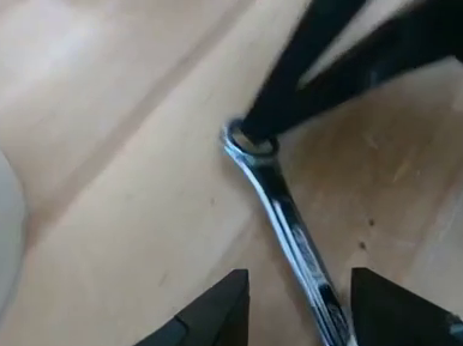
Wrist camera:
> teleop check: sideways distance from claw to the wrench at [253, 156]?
Maybe 0.5 in to the left.
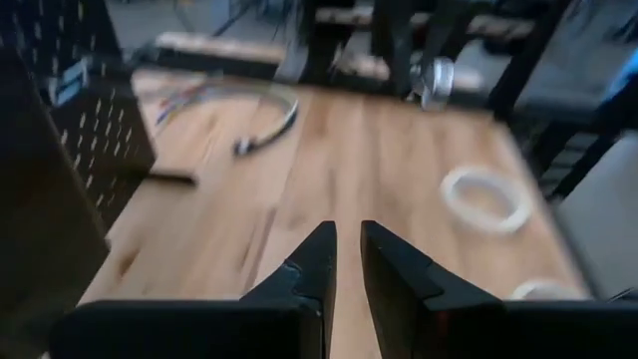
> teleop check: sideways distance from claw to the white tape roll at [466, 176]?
Maybe 7.9 in to the right.
